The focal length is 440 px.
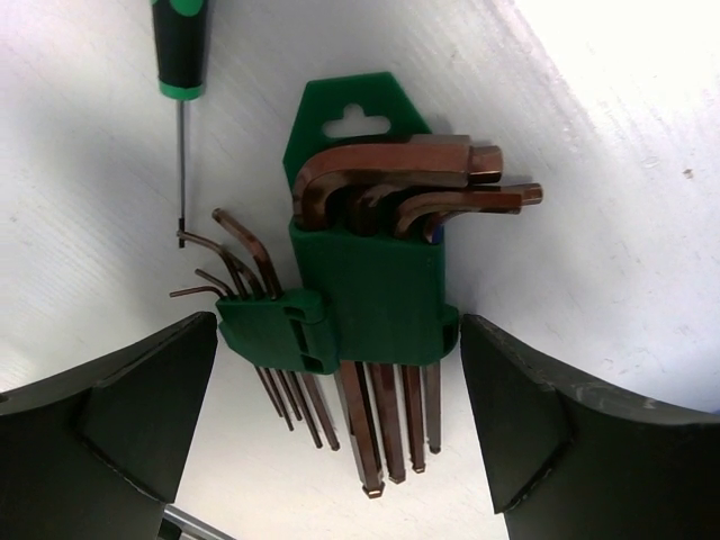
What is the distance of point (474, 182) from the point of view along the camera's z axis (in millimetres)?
104

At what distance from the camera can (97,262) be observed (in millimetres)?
151

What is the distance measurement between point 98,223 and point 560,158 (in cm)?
13.7

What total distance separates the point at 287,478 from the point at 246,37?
0.668ft

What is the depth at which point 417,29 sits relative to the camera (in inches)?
3.82

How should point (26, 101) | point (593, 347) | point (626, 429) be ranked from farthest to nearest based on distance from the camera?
point (593, 347) > point (26, 101) > point (626, 429)

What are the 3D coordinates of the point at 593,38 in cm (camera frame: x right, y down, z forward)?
(5.2, -5.1, 9.4)

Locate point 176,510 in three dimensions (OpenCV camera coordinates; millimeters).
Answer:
(-107, 144, 268)

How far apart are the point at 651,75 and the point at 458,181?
49mm

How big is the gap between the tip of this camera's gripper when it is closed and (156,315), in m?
0.07

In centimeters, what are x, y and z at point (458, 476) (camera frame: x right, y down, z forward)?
(5.0, 9.5, 20.7)

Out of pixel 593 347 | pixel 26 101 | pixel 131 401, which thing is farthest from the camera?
pixel 593 347

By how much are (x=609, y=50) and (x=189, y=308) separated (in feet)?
0.47

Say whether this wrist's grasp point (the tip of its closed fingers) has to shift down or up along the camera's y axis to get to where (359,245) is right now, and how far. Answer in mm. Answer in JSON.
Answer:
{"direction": "up", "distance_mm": 24}

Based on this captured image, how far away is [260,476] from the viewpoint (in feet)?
0.75

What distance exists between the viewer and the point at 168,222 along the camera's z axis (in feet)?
0.45

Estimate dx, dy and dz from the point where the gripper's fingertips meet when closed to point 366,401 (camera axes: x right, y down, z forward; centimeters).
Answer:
(1.1, 3.2, 1.9)

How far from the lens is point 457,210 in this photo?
0.358 feet

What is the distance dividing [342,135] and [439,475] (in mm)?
167

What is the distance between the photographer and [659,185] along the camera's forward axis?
0.11 m

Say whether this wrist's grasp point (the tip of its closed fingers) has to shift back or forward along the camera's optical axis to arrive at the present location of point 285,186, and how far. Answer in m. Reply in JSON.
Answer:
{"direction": "back", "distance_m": 0.025}

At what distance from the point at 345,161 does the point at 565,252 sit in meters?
0.07

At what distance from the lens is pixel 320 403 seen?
181mm

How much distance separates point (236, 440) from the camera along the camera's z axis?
21.0cm

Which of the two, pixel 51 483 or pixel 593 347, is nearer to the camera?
pixel 51 483

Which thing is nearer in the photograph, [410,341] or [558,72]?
[558,72]

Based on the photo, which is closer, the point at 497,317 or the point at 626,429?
the point at 626,429
